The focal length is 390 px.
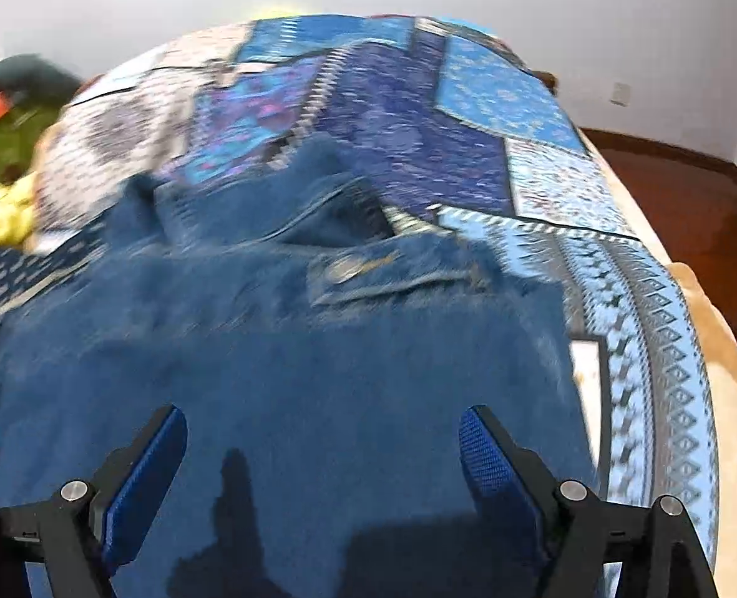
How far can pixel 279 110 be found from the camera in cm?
35.5

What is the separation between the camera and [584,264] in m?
0.241

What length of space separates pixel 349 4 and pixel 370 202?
118.4 centimetres

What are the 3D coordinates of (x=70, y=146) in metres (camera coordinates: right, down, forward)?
(-0.398, -0.216, 0.379)

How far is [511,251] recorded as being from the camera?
26.0cm

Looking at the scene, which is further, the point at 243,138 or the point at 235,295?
the point at 243,138

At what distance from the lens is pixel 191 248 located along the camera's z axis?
192 mm

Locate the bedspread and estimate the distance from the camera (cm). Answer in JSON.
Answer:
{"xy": [520, 105], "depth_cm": 42.9}

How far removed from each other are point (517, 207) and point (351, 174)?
0.183 meters

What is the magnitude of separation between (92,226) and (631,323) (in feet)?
1.699

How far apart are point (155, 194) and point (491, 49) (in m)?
0.518

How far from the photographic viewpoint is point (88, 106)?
1.294 feet

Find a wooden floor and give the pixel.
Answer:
[707, 211]

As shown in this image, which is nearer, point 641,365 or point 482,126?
point 641,365

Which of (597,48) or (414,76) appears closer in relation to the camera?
(414,76)

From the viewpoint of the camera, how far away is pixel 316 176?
203 millimetres

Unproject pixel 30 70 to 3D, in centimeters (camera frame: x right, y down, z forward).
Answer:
(-120.9, -88.4, 80.9)

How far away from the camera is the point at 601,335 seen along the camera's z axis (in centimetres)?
19.7

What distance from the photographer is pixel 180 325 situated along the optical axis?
17.5cm
